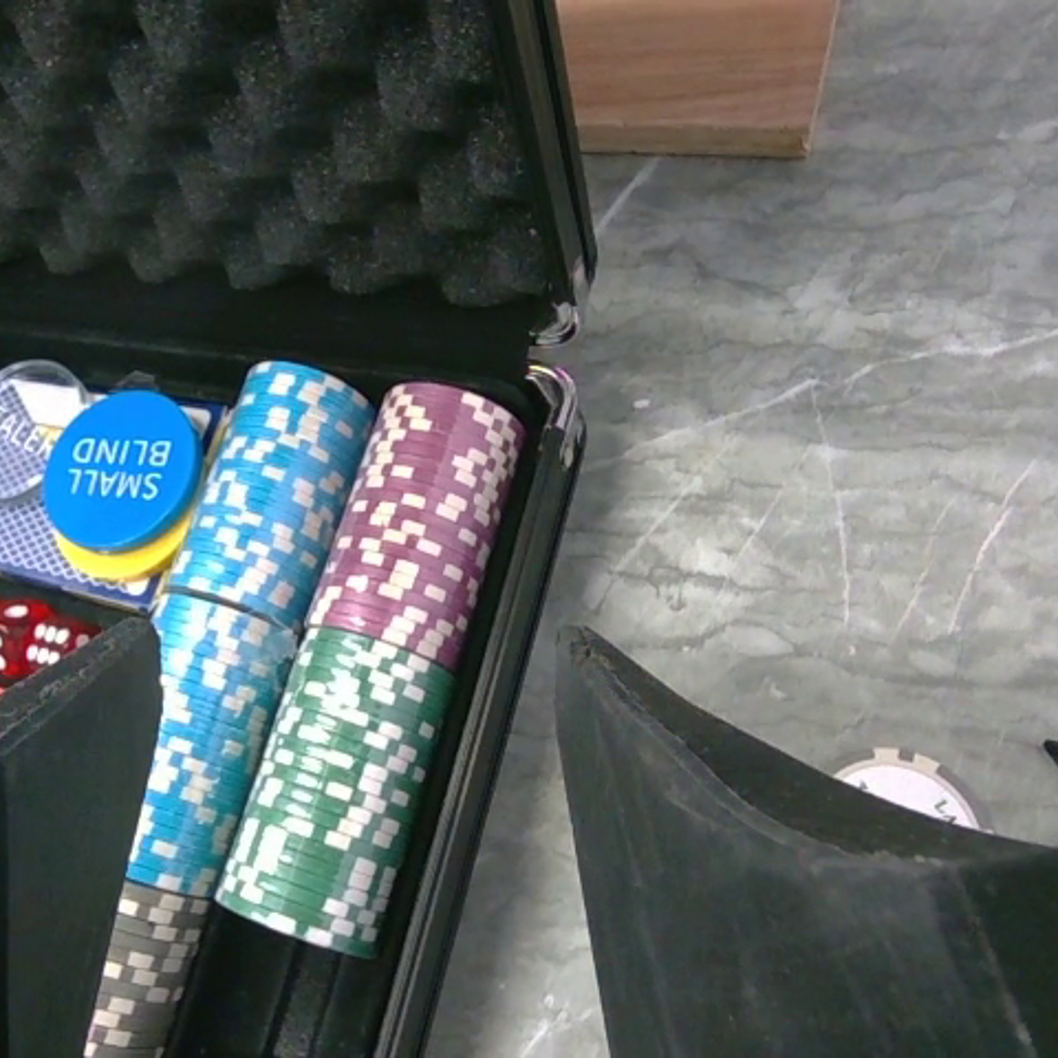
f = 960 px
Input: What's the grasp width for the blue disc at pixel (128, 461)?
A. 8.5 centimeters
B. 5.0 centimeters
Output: B
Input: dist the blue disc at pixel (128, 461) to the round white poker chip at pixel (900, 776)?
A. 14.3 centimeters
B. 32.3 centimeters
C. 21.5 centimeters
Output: C
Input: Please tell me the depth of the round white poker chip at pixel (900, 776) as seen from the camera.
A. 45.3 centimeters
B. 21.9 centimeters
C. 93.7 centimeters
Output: B
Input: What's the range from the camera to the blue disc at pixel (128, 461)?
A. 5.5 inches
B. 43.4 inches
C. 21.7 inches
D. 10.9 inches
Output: D
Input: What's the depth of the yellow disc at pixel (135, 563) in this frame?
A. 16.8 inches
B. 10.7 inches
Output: B
